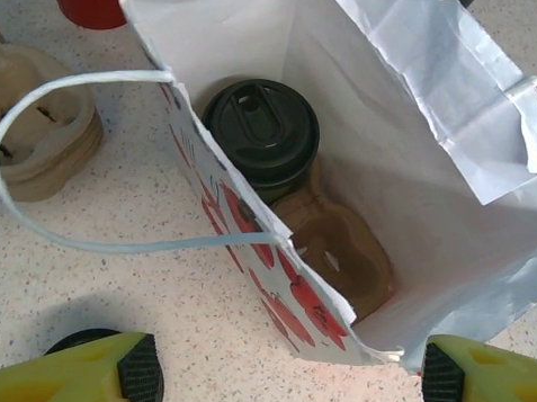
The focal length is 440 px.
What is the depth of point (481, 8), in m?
0.56
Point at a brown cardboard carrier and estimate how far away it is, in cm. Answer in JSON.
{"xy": [343, 257], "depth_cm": 41.5}
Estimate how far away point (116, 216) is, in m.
0.41
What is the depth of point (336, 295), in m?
0.15
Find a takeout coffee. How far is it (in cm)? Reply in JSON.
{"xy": [261, 128], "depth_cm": 31.6}
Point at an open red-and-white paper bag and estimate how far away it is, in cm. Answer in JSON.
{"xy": [260, 5], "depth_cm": 27.9}
